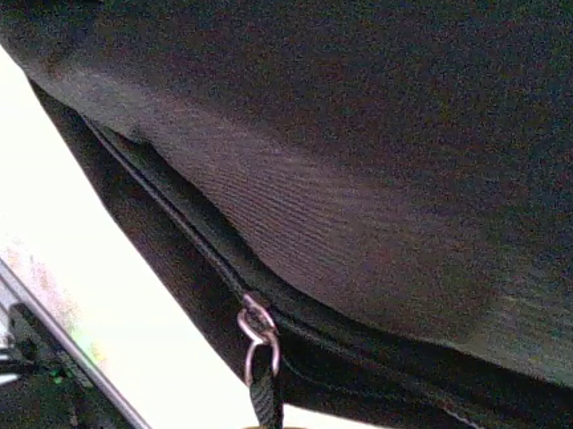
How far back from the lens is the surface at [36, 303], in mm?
roughly 414 mm

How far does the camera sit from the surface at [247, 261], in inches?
roughly 4.8 in

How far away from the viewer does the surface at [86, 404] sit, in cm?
roughly 35.8 cm

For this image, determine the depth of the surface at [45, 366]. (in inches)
roughly 15.1 in

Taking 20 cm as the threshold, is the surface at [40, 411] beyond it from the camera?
yep

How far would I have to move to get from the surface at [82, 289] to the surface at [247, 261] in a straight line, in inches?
roughly 10.8 in

